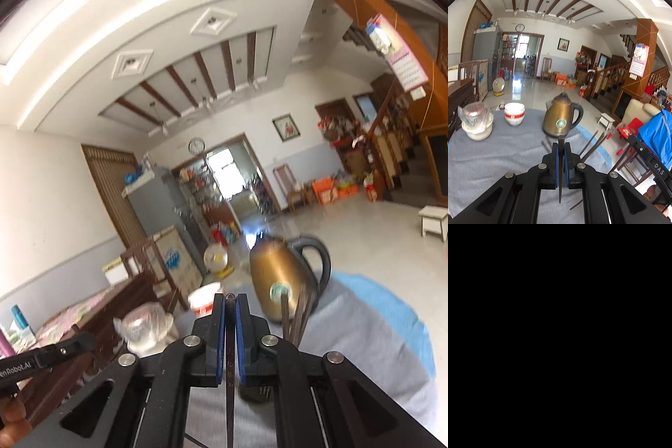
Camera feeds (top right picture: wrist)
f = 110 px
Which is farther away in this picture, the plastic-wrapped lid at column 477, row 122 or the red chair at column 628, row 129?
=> The red chair
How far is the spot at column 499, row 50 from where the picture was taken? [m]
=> Around 2.57 m
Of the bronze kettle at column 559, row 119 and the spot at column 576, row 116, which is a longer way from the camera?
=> The spot at column 576, row 116
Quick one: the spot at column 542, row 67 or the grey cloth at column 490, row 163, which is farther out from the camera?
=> The spot at column 542, row 67
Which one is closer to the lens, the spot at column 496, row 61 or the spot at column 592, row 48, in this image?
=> The spot at column 496, row 61
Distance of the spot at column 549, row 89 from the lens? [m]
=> Around 3.41 m
